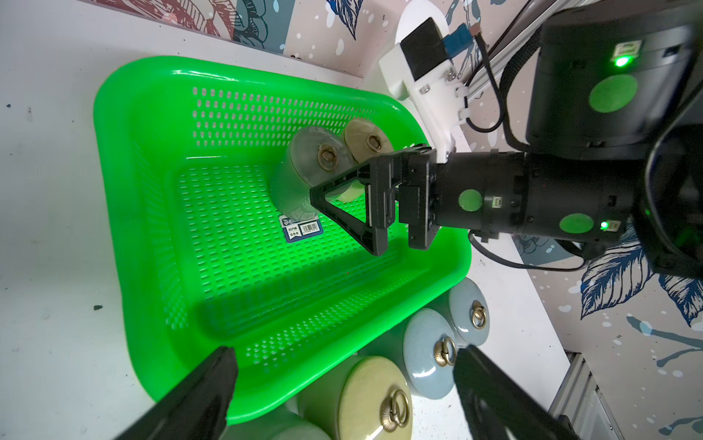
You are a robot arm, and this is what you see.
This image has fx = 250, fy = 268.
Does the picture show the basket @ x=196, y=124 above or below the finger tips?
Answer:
above
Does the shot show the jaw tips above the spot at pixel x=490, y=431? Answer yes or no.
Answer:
yes
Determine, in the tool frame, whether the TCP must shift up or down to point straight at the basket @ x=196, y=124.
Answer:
up
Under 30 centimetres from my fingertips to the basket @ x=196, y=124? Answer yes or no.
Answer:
yes
